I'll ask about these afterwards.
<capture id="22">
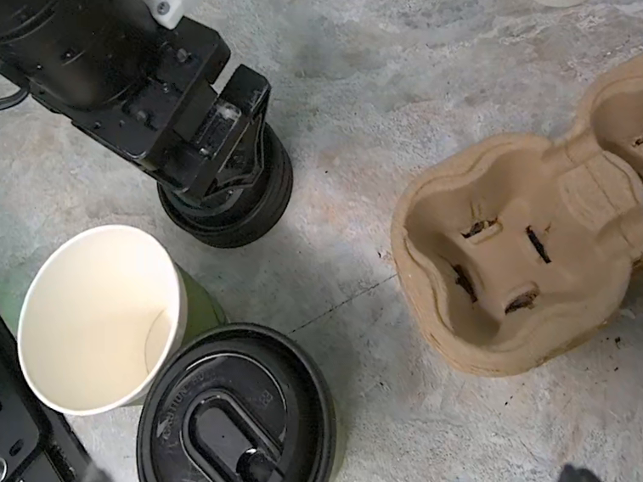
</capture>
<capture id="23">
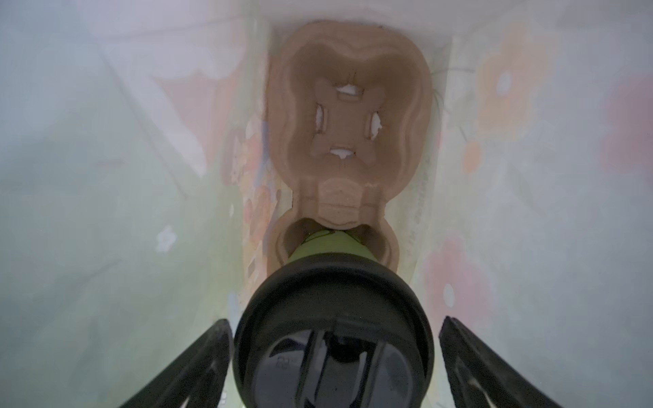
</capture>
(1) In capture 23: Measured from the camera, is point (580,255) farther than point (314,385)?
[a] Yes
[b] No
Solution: [a]
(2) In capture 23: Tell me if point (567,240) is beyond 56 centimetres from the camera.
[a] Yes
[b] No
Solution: [b]
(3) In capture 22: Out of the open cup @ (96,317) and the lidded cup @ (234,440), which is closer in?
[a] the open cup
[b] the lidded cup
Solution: [b]
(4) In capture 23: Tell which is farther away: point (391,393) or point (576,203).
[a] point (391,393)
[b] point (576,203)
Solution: [b]
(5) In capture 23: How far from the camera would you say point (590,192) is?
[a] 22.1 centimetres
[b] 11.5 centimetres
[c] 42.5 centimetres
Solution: [a]
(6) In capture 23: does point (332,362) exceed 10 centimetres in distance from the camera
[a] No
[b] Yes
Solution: [a]
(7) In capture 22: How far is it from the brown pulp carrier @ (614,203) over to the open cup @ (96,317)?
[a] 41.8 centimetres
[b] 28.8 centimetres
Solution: [b]
